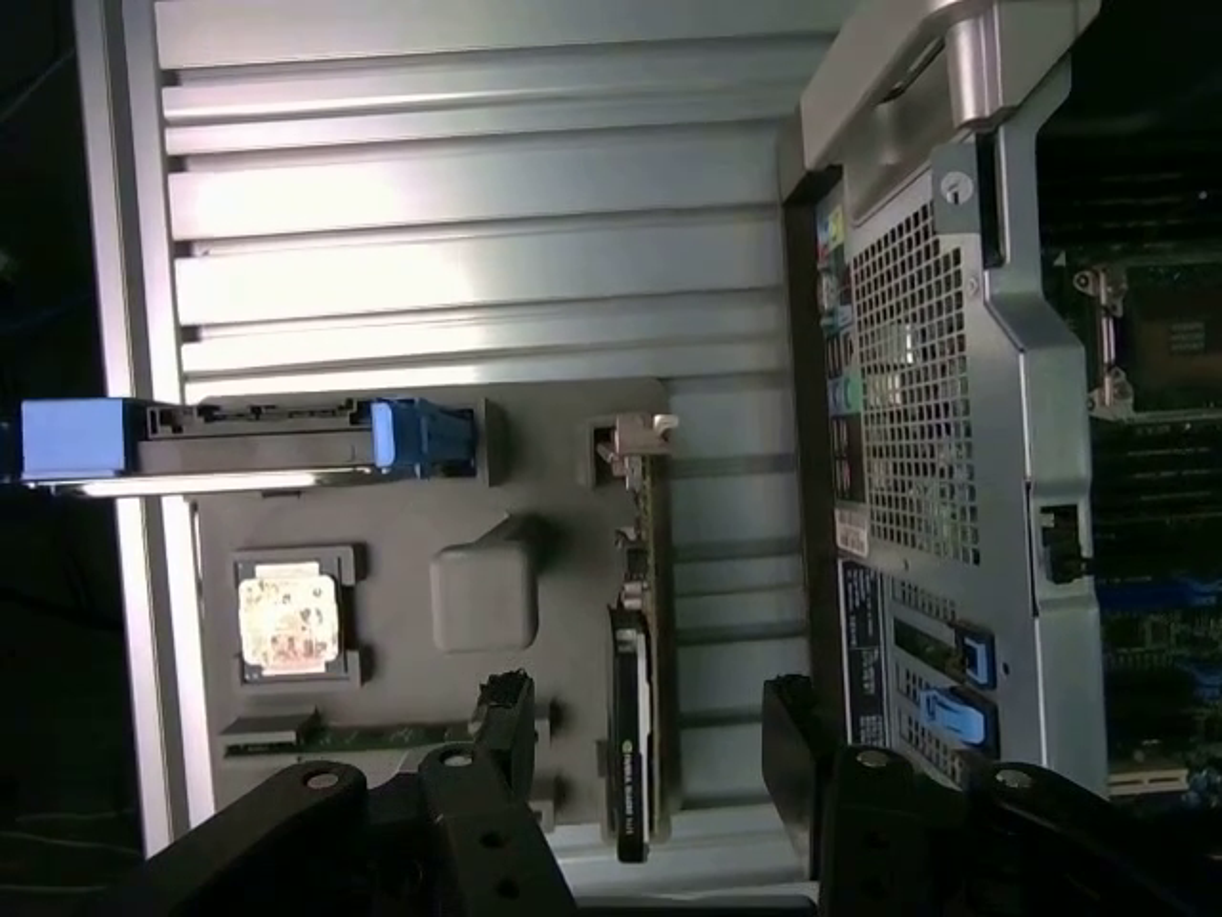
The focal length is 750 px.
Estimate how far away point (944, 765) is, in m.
0.290
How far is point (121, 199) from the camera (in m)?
0.349
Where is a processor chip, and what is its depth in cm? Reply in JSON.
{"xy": [287, 606], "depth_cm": 33.1}
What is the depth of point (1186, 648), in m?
0.342
